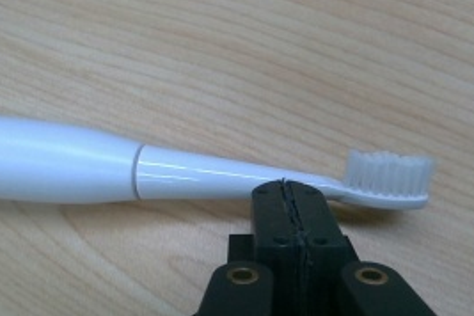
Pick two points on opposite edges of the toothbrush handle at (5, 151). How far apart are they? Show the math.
Real span ≈ 2.4 cm
Opposite edges: (1, 197), (9, 117)
Span in the image = √((9 − 1)² + (197 − 117)²) = 80 px
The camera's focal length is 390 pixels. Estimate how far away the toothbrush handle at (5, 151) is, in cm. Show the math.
Distance = focal length × real span ÷ span in the image = 390 × 2.4 ÷ 80 = 11.7 cm
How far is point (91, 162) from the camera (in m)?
0.110
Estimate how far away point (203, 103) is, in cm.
13.5
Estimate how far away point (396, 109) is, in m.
0.134
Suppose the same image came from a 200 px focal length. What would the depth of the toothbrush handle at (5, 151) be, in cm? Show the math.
Distance = focal length × real span ÷ span in the image = 200 × 2.4 ÷ 80 = 6.0 cm
